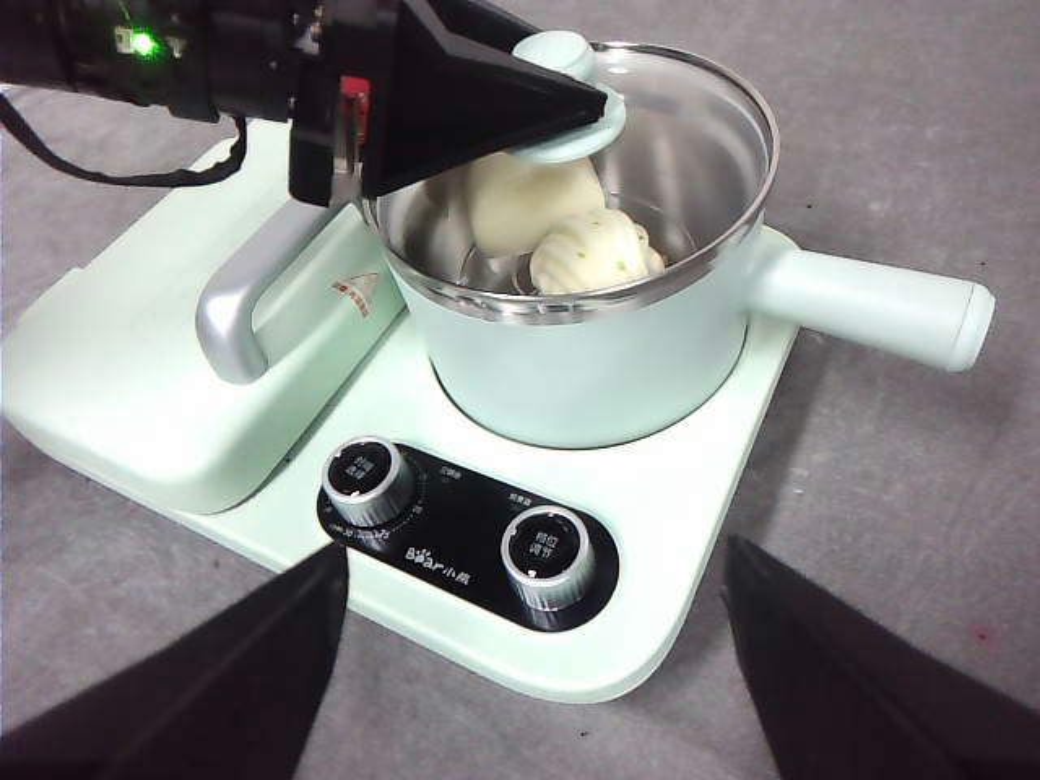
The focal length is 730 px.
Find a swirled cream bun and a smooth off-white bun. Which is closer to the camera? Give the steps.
Swirled cream bun: pixel (598, 254), depth ≈ 29.2 cm
Smooth off-white bun: pixel (512, 205), depth ≈ 32.3 cm
Compare the depths: 29.2 < 32.3
Closer to the camera: swirled cream bun
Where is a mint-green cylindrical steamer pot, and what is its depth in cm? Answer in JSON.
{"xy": [585, 350], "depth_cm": 26.2}
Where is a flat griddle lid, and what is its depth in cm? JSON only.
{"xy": [147, 374], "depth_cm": 33.1}
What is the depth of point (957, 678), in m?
0.079
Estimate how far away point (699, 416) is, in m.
0.315
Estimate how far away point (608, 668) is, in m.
0.256
